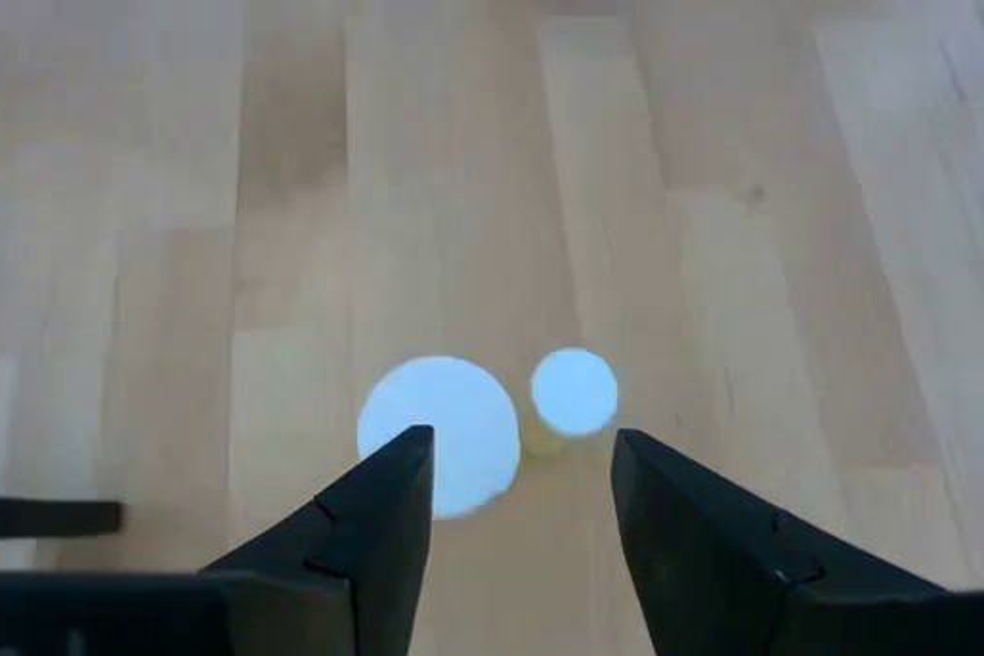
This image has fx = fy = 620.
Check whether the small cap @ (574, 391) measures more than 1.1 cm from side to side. Yes.
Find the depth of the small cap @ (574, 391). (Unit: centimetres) 18.4 cm.
